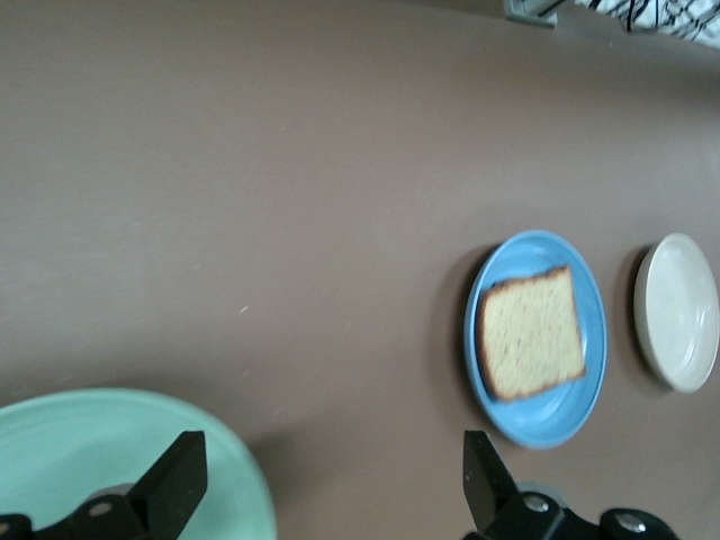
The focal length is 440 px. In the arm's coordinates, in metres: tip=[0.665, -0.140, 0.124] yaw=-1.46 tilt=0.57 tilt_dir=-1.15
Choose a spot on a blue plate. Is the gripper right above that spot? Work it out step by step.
Blue plate: at (541, 421)
Spot straight below the gripper: (237, 388)
Gap right in the picture ≈ 0.283 m
Gap up in the picture ≈ -0.061 m
Picture right, in the arm's axes = (cos(yaw), sin(yaw)) = (cos(-1.46), sin(-1.46)) = (0.111, -0.994)
Picture up, in the arm's axes = (-sin(yaw), cos(yaw)) = (0.994, 0.111)
Move = gap right · picture right + gap up · picture up = 0.283 · (0.111, -0.994) + (-0.061) · (0.994, 0.111) = (-0.029, -0.288) m
New position = tip + move = (0.665, -0.140) + (-0.029, -0.288) = (0.636, -0.428) m
Distance to move = √((-0.029)² + (-0.288)²) = 0.289 m
Lined up (within 0.02 m)? 0.289 ≥ 0.02, so no
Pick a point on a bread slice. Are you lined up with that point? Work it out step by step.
Bread slice: at (529, 334)
Spot straight below the gripper: (237, 388)
Gap right in the picture ≈ 0.259 m
Gap up in the picture ≈ 0.022 m
Picture right, in the arm's axes = (cos(yaw), sin(yaw)) = (cos(-1.46), sin(-1.46)) = (0.111, -0.994)
Picture up, in the arm's axes = (-sin(yaw), cos(yaw)) = (0.994, 0.111)
Move = gap right · picture right + gap up · picture up = 0.259 · (0.111, -0.994) + 0.022 · (0.994, 0.111) = (0.051, -0.255) m
New position = tip + move = (0.665, -0.140) + (0.051, -0.255) = (0.716, -0.395) m
Distance to move = √(0.051² + (-0.255)²) = 0.260 m
Lined up (within 0.02 m)? 0.260 ≥ 0.02, so no
